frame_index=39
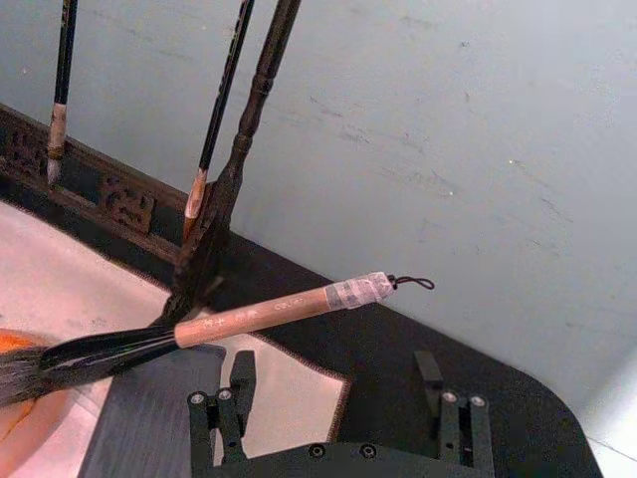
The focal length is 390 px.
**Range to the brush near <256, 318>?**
about 0.201 m

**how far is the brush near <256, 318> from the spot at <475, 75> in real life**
about 0.315 m

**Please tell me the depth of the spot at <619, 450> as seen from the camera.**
about 0.465 m

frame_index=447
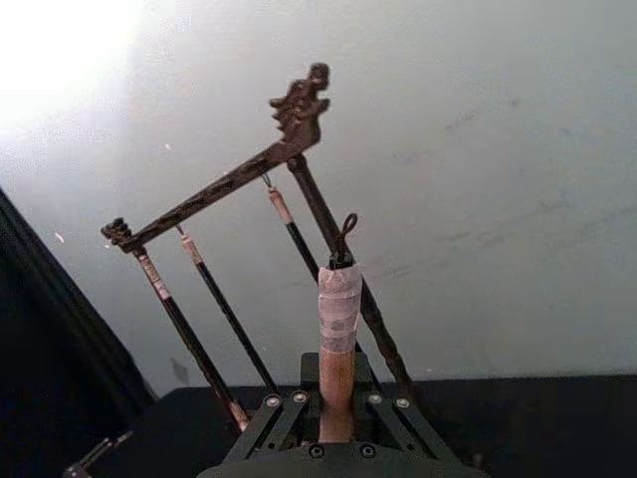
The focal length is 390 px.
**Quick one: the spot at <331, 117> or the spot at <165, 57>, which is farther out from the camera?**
the spot at <165, 57>

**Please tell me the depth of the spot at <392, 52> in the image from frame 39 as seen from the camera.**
about 0.382 m

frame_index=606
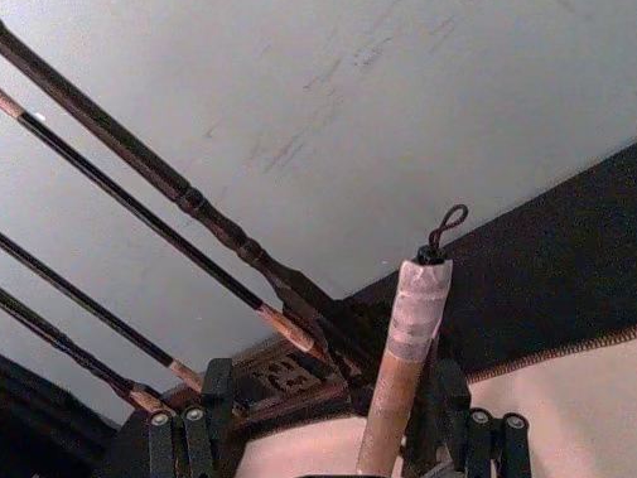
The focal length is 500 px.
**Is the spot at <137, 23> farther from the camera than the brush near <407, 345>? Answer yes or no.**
yes

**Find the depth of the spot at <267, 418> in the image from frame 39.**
about 0.281 m

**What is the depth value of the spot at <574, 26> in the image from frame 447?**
about 0.289 m

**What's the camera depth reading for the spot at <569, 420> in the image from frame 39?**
about 0.409 m

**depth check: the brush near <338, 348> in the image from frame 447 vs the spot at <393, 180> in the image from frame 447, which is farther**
the spot at <393, 180> in the image from frame 447

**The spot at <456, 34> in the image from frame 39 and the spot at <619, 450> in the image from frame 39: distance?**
about 0.510 m

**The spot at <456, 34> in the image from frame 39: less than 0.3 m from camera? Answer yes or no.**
no

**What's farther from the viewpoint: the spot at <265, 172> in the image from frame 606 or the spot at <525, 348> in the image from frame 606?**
the spot at <265, 172> in the image from frame 606

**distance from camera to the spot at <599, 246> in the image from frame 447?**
about 0.347 m

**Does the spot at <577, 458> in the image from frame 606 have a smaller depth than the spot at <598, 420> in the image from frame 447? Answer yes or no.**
yes

